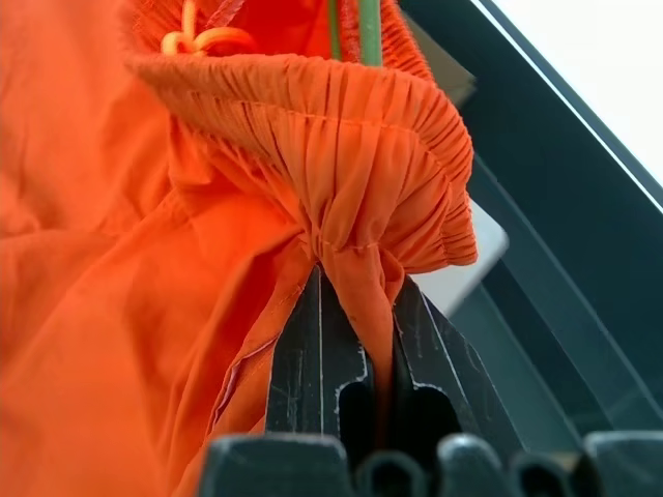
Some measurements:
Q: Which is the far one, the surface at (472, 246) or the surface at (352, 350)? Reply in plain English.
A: As for the surface at (472, 246) and the surface at (352, 350), the farther away is the surface at (472, 246).
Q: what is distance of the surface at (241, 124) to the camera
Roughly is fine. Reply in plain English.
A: From where the picture was taken, the surface at (241, 124) is about 71 mm away.
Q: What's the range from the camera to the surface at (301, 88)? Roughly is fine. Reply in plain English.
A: The camera's distance to the surface at (301, 88) comes out to 61 mm.
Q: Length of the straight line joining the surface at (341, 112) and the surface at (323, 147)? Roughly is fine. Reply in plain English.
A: The 3D distance between the surface at (341, 112) and the surface at (323, 147) comes to 6 mm.
